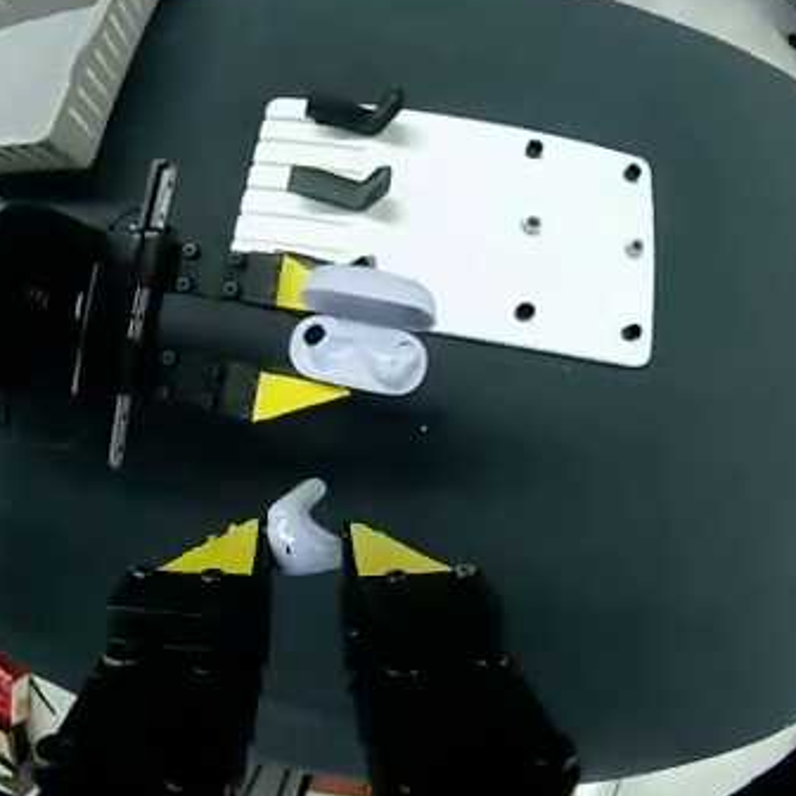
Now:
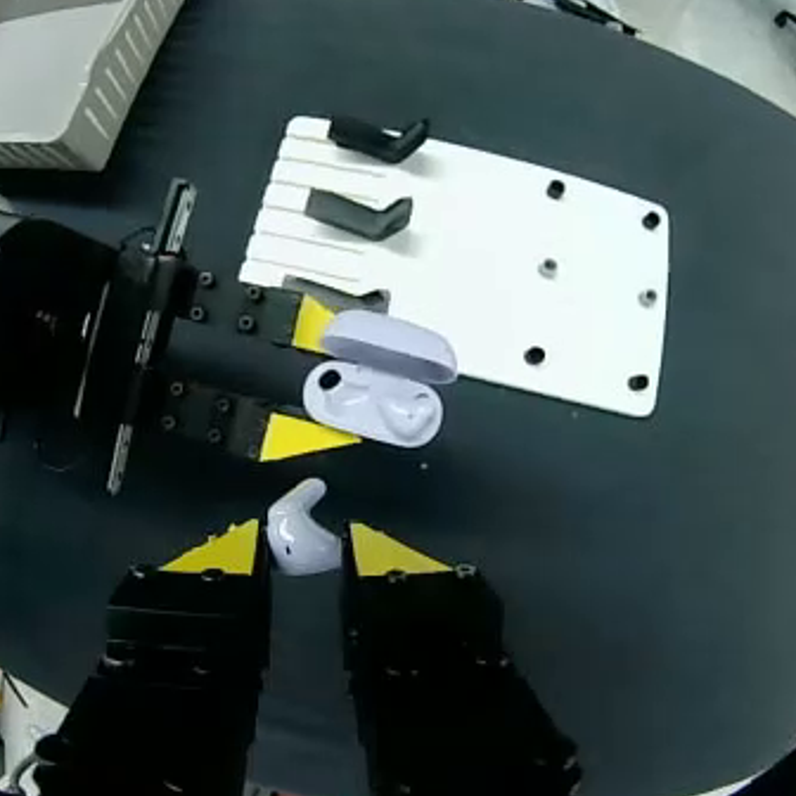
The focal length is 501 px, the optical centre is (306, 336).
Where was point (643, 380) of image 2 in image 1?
[636, 329]
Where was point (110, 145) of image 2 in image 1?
[96, 143]
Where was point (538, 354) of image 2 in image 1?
[528, 309]
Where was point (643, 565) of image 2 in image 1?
[652, 516]
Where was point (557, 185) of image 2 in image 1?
[536, 145]
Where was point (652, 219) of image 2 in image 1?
[633, 171]
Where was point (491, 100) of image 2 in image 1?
[465, 68]
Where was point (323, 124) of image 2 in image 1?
[300, 103]
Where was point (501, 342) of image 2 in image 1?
[490, 301]
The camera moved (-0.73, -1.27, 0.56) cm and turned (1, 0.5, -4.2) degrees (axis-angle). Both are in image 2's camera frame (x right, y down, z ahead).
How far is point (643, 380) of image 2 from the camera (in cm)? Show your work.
Same point in image 1: (636, 329)
Lens distortion: too large to triangulate
Depth by eye ≈ 27.7 cm
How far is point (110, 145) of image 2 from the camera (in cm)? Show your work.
Same point in image 1: (96, 143)
Lens distortion: too large to triangulate
Depth by eye ≈ 37.6 cm
